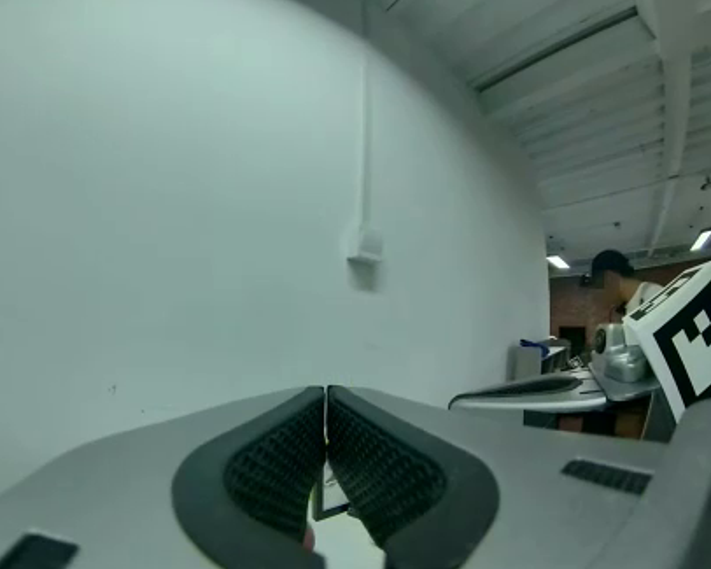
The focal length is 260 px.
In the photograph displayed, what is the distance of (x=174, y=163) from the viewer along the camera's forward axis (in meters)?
0.438

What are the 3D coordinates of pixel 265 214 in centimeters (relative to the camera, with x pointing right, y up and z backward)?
(-20.4, 15.9, -56.2)

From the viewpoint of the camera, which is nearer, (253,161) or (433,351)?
(253,161)

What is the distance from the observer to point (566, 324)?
5.275 m

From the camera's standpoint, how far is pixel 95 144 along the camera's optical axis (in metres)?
0.332

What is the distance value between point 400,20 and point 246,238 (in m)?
1.548

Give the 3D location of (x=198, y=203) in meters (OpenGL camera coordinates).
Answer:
(-0.321, 0.164, -0.471)

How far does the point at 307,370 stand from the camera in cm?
60.2

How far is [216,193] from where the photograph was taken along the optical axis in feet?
1.621

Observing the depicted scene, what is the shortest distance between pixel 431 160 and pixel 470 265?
0.469 metres

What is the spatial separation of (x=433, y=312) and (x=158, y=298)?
2.647 feet

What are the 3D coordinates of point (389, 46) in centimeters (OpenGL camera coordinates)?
(18.9, 109.4, -95.4)

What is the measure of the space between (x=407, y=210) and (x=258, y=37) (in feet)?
2.395

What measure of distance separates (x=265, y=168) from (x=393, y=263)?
1.497 feet

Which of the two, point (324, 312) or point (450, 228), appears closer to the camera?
point (324, 312)

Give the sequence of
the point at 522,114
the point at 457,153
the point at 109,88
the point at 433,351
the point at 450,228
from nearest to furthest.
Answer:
the point at 109,88
the point at 433,351
the point at 450,228
the point at 457,153
the point at 522,114

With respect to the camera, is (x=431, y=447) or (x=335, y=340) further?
(x=335, y=340)

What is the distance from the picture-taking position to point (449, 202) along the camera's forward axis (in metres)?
1.047

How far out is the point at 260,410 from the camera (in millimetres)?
85

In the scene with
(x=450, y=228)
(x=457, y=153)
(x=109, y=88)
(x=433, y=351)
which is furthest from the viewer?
(x=457, y=153)

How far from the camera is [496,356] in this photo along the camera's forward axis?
121.2 cm

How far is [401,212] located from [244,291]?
0.565m

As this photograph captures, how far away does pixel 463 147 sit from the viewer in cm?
121.2
